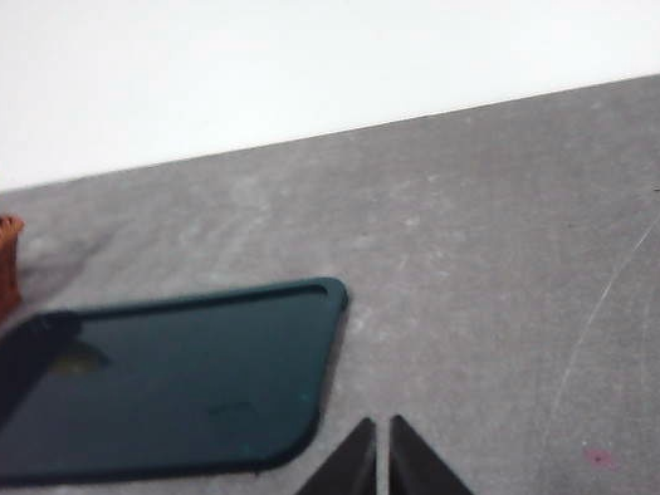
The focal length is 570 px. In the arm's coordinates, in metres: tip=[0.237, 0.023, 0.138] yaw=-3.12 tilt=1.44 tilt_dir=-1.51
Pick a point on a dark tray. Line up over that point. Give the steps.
Dark tray: pixel (156, 377)
Spot straight below the gripper: below the picture
Offset right in the picture ≈ -0.172 m
Offset up in the picture ≈ 0.195 m
Picture right, in the arm's axes = (cos(yaw), sin(yaw)) = (cos(-3.12), sin(-3.12)) = (-1.000, -0.022)
Picture up, in the arm's axes = (-sin(yaw), cos(yaw)) = (0.022, -1.000)
Move = offset right * picture right + offset up * picture up = -0.172 * (-1.000, -0.022) + 0.195 * (0.022, -1.000) = (0.176, -0.191) m
Goal = tip + move = (0.237, 0.023) + (0.176, -0.191) = (0.413, -0.168) m
Length of the move = sqrt(0.176^2 + (-0.191)^2) = 0.260 m
Lined up to begin with (within 0.02 m)? 0.260 >= 0.02, so no
